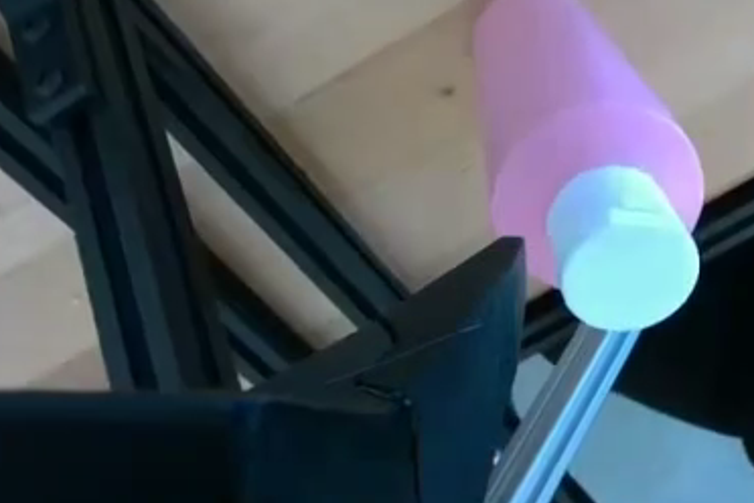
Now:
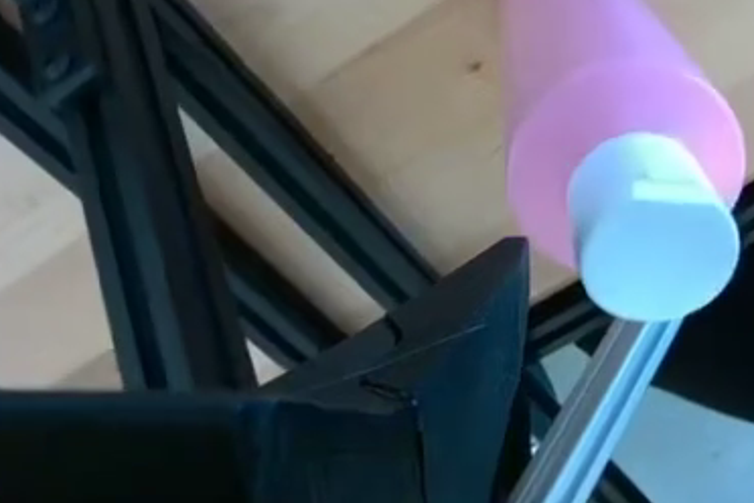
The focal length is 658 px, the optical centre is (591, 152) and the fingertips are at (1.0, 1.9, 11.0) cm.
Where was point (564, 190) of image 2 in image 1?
[544, 215]
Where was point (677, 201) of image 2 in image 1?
[647, 227]
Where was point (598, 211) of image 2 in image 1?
[580, 235]
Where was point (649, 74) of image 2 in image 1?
[620, 114]
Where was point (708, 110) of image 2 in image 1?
[672, 146]
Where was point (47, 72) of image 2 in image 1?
[40, 89]
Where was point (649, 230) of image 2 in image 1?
[623, 251]
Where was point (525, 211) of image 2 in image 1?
[508, 233]
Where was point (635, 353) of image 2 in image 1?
[597, 361]
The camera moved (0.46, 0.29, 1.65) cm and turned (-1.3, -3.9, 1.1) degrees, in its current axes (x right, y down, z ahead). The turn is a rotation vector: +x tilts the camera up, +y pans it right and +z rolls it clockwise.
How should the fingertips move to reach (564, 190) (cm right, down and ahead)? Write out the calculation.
In image 1: (544, 215)
Lens distortion: small
Corrected for the turn = (544, 215) rotated by (1.3, 3.9, -1.1) degrees = (590, 200)
Shift in x = 590 - 564 = 26 px
Pixels from centre = 590 - 591 = -1 px
Depth = (focal length · move right - pixels from centre · move ahead) / shift = (658 · 0.46 - (-1) · 1.65) / 26 = (302.68 - (-1.65)) / 26 = 304.33 / 26 = 11.7 cm
Right of the camera = (x - centre x) · depth / focal length = (564 - 591) · 11.7 / 658 = -0.5 cm
Down from the camera = (y - centre y) · depth / focal length = (190 - 152) · 11.7 / 658 = 0.7 cm
Offset = (right, down, depth) - fingertips = (-0.5, 0.7, 11.7) - (1.0, 1.9, 11.0) = (-1.5, -1.2, 0.7) cm
Between the fingers? maybe
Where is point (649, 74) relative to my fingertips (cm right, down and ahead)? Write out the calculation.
In image 1: (620, 114)
Lens distortion: small
Corrected for the turn = (620, 114) rotated by (1.3, 3.9, -1.1) degrees = (664, 98)
Shift in y = 98 - 74 = 24 px
Pixels from centre = 98 - 152 = -54 px
Depth = (focal length · move down - pixels from centre · move ahead) / shift = (658 · 0.29 - (-54) · 1.65) / 24 = (190.82 - (-89.1)) / 24 = 279.92 / 24 = 11.7 cm
Right of the camera = (x - centre x) · depth / focal length = (649 - 591) · 11.7 / 658 = 1.0 cm
Down from the camera = (y - centre y) · depth / focal length = (74 - 152) · 11.7 / 658 = -1.4 cm
Offset = (right, down, depth) - fingertips = (1.0, -1.4, 11.7) - (1.0, 1.9, 11.0) = (0.0, -3.3, 0.7) cm
Between the fingers? no
